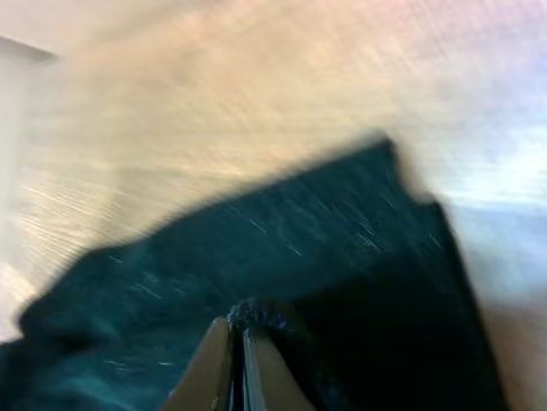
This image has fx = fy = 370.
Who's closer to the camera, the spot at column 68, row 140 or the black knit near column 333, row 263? the black knit near column 333, row 263
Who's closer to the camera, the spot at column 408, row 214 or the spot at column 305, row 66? the spot at column 408, row 214
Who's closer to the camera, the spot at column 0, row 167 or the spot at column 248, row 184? the spot at column 248, row 184
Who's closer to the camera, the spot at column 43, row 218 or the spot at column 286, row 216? the spot at column 286, row 216
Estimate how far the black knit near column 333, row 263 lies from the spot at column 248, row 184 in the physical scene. 9 centimeters
